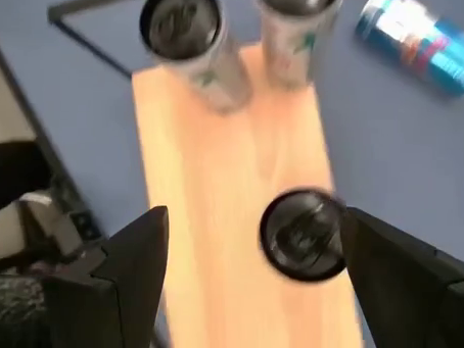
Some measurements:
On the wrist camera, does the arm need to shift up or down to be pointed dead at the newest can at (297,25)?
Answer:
up
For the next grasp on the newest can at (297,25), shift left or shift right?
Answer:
right
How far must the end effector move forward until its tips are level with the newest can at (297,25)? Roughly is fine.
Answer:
around 5 inches
